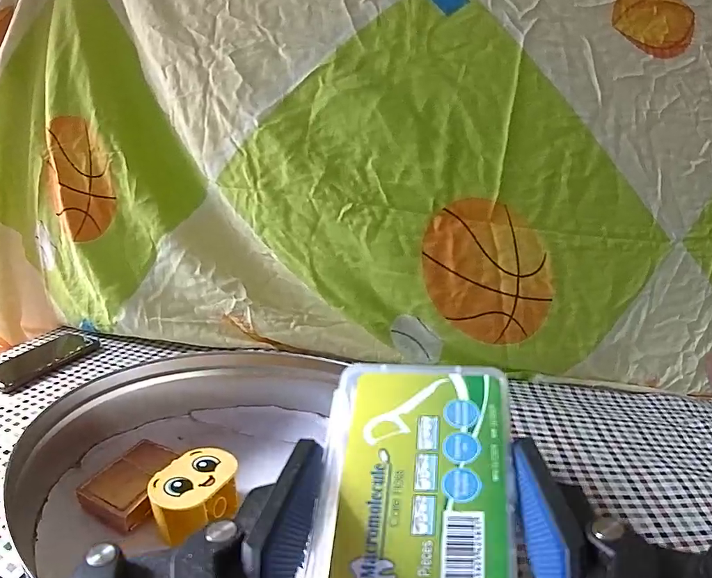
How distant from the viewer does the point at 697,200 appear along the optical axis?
1.317ft

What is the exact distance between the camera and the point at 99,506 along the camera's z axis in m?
0.186

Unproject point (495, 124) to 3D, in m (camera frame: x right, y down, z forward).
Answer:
(0.142, -0.179, 0.411)

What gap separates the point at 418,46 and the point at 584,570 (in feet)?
1.529

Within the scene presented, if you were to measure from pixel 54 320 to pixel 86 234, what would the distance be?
0.160 meters

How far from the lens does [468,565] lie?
0.081 meters

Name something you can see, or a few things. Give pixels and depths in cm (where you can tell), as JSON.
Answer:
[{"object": "flat brown box", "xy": [121, 487], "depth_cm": 20.4}, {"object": "yellow smiley block", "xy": [194, 494], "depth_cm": 19.5}, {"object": "clear floss-pick box", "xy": [420, 491]}, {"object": "dark phone", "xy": [41, 360]}, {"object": "round metal tin", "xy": [79, 414], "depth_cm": 23.3}]

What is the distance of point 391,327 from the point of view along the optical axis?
19.11 inches

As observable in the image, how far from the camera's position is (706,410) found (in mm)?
402

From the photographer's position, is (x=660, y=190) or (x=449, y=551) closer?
(x=449, y=551)

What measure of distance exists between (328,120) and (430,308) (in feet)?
0.764

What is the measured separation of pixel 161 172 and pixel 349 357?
1.060ft

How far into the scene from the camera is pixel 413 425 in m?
0.111

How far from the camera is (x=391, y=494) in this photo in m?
0.097

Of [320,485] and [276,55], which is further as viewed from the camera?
[276,55]

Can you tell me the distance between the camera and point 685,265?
1.373 feet

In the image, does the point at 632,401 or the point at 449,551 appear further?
the point at 632,401

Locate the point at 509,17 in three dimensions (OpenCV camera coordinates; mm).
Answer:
(157, -314, 387)
